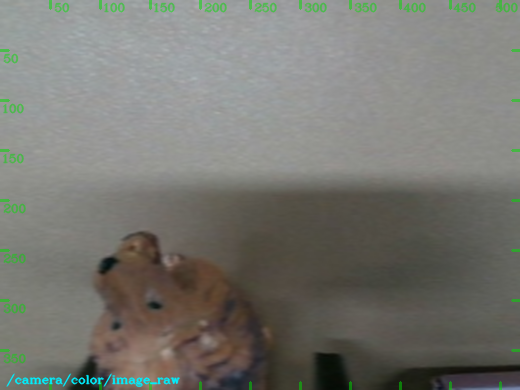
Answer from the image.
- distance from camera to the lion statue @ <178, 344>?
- 11 cm
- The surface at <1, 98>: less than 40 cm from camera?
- Yes
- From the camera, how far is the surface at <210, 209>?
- 17 cm
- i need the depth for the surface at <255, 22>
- 16 cm
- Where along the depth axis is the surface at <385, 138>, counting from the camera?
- 17 cm
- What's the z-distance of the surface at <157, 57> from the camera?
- 17 cm
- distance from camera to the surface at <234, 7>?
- 16 cm
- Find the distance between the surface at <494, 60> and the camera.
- 16 cm
